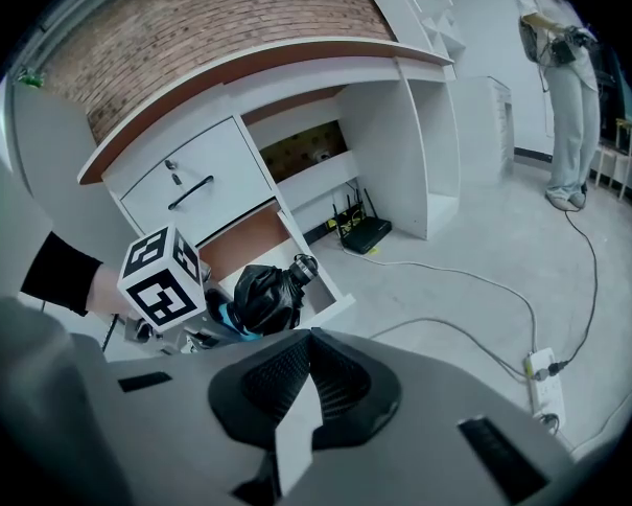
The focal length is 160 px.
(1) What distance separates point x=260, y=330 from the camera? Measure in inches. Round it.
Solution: 8 inches
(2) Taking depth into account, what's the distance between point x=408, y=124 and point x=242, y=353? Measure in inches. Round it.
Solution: 27 inches
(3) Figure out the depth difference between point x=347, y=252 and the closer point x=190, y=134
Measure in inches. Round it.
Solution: 23 inches
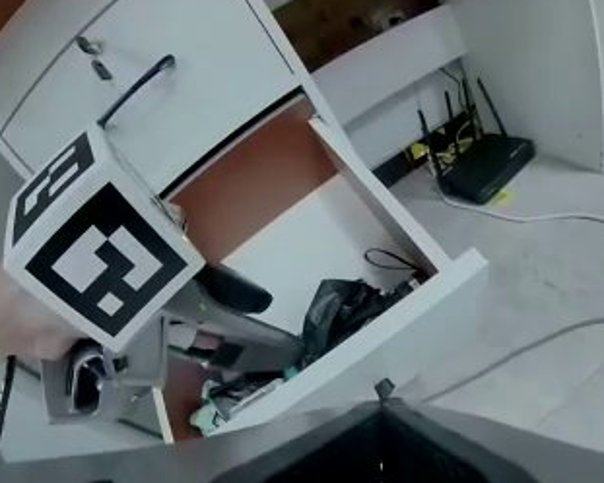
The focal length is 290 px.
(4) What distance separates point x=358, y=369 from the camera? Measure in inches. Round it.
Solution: 6 inches
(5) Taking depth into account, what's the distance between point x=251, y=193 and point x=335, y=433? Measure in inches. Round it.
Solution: 13 inches
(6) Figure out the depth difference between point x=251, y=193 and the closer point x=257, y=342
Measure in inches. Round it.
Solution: 8 inches
